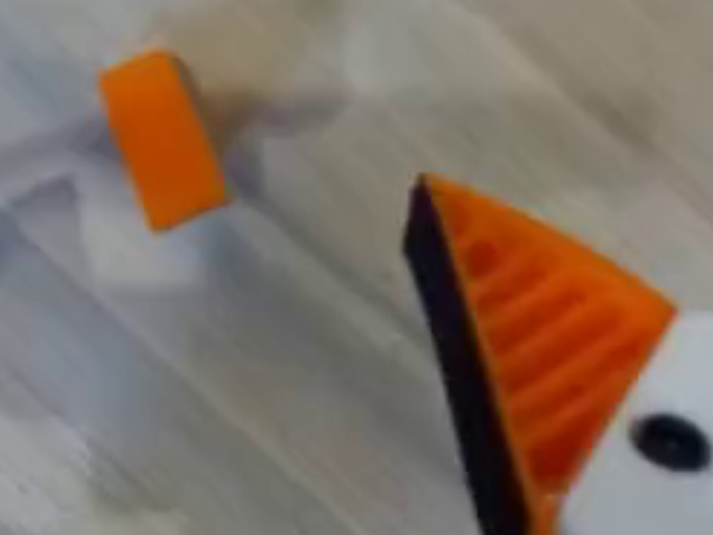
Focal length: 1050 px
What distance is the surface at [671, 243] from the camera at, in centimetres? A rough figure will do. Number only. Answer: 35
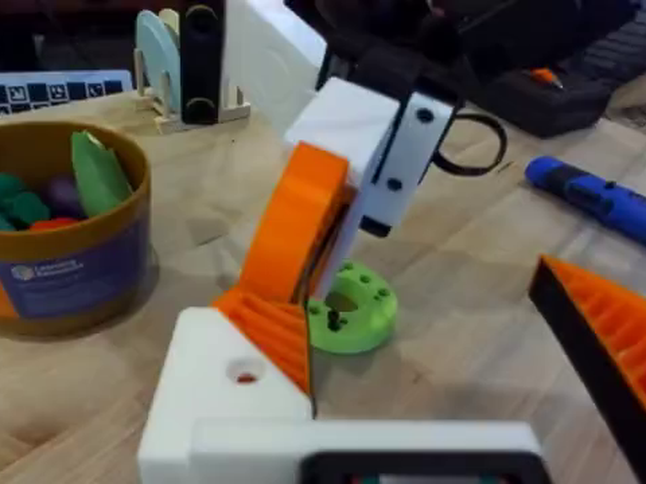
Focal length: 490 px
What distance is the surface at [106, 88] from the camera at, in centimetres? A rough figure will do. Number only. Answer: 149
